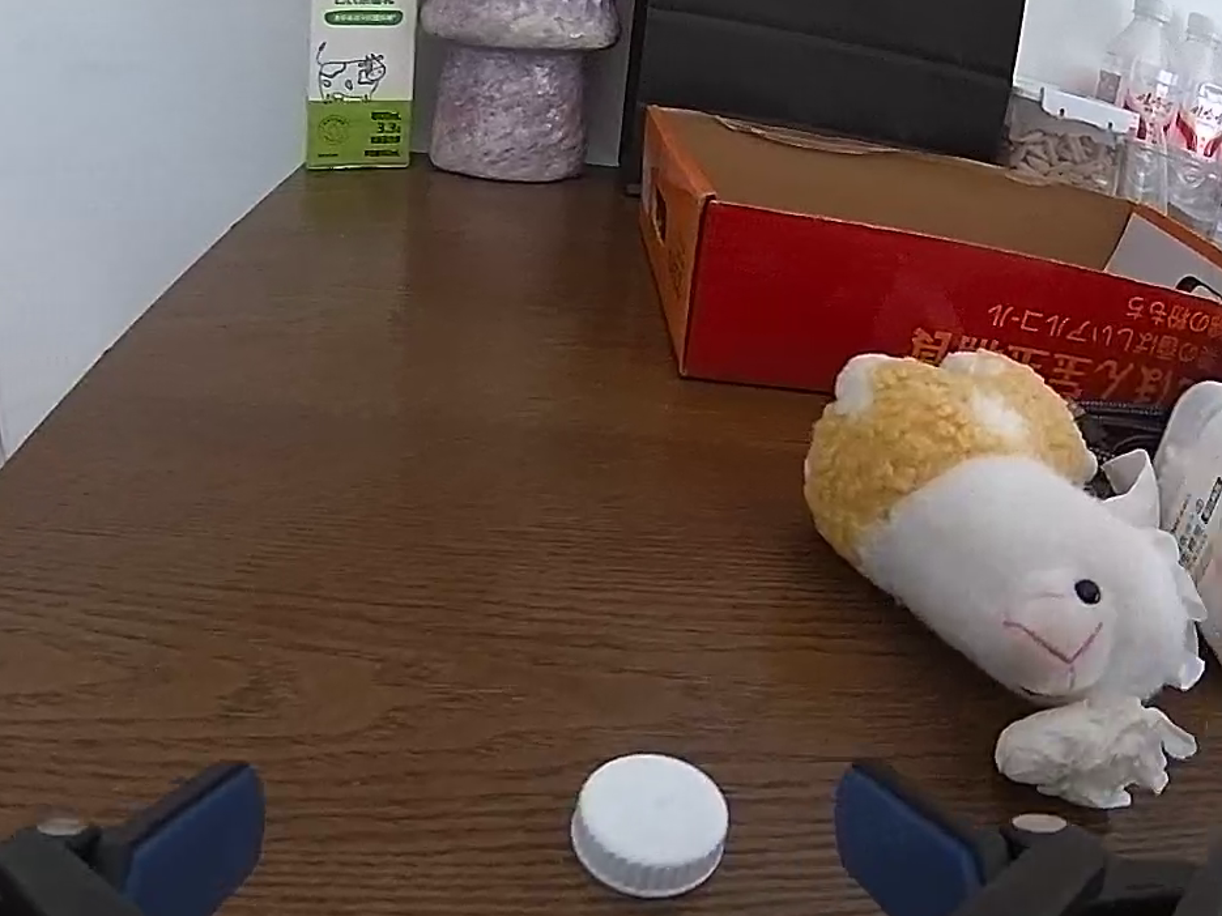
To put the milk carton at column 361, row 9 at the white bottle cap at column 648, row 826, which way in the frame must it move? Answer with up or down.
down

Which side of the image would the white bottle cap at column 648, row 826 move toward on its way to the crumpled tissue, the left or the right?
right

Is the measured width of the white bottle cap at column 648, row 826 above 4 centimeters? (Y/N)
N.

